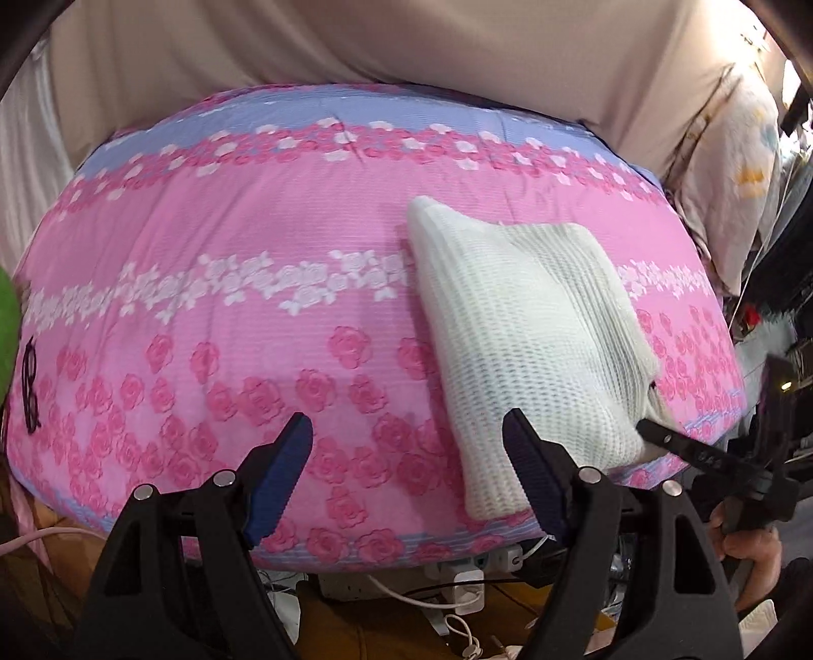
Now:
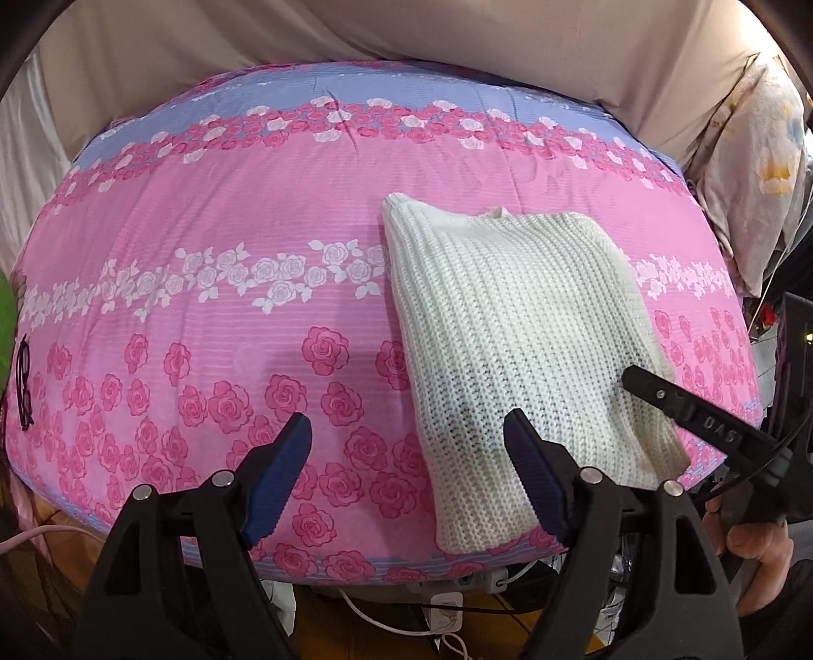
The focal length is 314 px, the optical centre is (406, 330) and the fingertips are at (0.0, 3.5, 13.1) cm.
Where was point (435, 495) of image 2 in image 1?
[466, 468]
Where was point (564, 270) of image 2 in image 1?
[561, 274]
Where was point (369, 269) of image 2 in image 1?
[385, 276]
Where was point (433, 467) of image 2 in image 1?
[464, 443]
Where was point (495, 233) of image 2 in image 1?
[504, 240]
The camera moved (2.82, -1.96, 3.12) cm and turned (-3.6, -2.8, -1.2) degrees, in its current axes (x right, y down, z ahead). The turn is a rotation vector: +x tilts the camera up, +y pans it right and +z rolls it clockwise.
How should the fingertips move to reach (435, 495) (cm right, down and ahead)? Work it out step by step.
Same point in image 1: (466, 468)
Lens distortion: too large to triangulate
Depth ~ 17.1 cm
Right of the camera ~ 1.8 cm
Down from the camera ~ 10.0 cm
From the fingertips = (right, down, depth) - fingertips = (1.8, 10.0, 17.1) - (0.0, 3.5, 13.1) = (1.8, 6.5, 4.0) cm
Between the fingers? no
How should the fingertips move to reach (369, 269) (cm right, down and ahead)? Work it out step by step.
Same point in image 1: (385, 276)
Lens distortion: small
Corrected for the turn = (385, 276) rotated by (3.6, 2.8, 1.2) degrees = (402, 255)
Disparity in x = 402 - 369 = 33 px
Pixels from centre = 402 - 406 = -4 px
Depth = (focal length * move right - pixels from centre * move ahead) / disparity = (314 * 2.82 - (-4) * 3.12) / 33 = (885.48 - (-12.48)) / 33 = 897.96 / 33 = 27.2 cm
Right of the camera = (x - centre x) * depth / focal length = (369 - 406) * 27.2 / 314 = -3.2 cm
Down from the camera = (y - centre y) * depth / focal length = (269 - 330) * 27.2 / 314 = -5.3 cm
From the fingertips = (right, down, depth) - fingertips = (-3.2, -5.3, 27.2) - (0.0, 3.5, 13.1) = (-3.2, -8.8, 14.1) cm
Between the fingers? no
